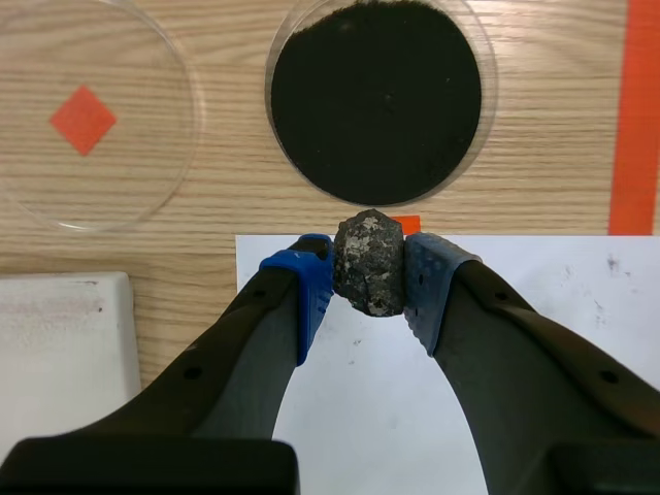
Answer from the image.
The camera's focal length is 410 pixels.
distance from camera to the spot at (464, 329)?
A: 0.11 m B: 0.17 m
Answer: A
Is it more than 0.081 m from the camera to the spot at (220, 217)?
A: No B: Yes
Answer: B
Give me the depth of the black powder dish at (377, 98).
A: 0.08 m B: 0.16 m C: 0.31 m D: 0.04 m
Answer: B
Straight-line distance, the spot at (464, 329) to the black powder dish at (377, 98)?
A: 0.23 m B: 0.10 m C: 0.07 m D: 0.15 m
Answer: B
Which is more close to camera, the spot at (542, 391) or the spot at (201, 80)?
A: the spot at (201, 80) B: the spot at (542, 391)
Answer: B
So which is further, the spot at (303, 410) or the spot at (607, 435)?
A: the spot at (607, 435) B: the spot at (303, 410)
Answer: B
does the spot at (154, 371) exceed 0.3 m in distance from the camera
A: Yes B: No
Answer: B
